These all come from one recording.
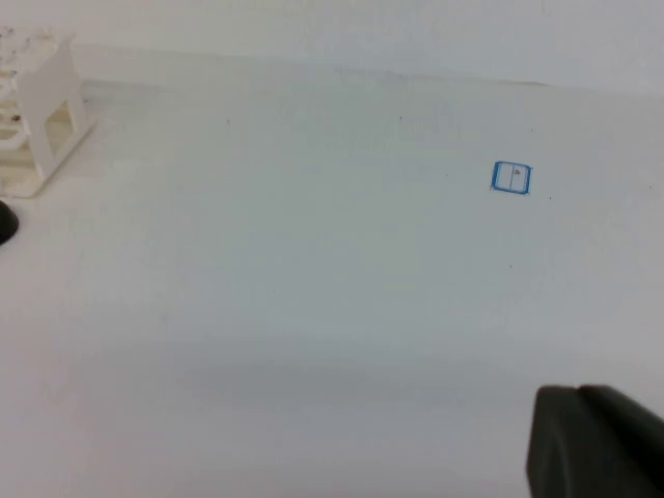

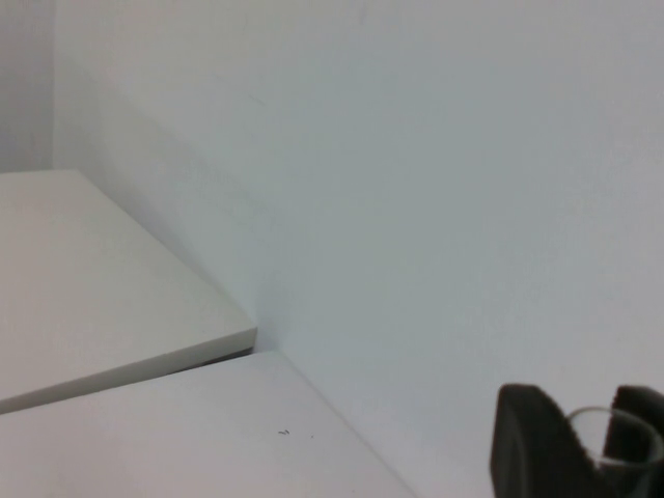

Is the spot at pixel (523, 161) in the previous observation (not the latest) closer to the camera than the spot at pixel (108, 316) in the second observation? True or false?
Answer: True.
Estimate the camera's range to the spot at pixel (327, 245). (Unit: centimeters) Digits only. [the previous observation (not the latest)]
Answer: 38.0
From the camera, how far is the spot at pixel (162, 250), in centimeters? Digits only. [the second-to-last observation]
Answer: 36.7
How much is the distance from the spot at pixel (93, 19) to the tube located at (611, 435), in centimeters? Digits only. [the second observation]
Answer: 97.0
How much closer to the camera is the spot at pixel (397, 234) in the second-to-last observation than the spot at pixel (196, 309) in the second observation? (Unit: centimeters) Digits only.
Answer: 35.9
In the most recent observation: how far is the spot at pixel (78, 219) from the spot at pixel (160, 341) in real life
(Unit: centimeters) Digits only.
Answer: 29.4
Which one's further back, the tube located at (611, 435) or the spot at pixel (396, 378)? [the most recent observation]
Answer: spot at pixel (396, 378)
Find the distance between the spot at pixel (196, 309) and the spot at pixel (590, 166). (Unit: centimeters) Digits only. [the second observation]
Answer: 48.9
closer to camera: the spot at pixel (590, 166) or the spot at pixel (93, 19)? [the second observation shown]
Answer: spot at pixel (590, 166)
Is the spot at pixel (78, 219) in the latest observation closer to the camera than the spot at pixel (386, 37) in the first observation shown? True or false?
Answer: False.
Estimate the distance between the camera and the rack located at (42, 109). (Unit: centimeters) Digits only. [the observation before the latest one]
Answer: 39.5
